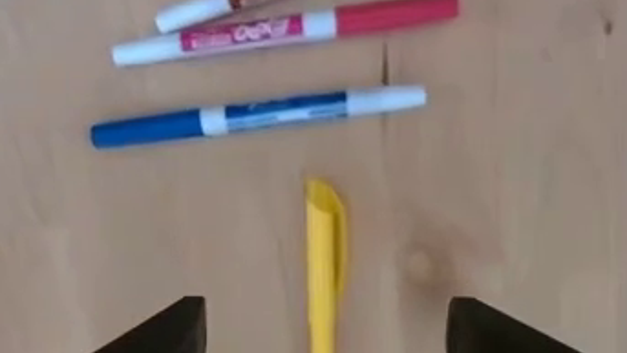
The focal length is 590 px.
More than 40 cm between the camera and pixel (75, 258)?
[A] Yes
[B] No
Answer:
B
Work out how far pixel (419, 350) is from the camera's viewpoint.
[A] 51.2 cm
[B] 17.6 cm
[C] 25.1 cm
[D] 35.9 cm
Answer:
C
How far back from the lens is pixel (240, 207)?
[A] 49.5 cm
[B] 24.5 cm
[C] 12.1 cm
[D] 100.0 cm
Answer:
B
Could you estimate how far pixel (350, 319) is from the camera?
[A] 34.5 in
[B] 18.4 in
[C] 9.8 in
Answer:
C
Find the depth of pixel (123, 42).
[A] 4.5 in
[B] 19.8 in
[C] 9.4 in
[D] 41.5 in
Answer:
C
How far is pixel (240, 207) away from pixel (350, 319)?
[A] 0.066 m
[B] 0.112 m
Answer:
A
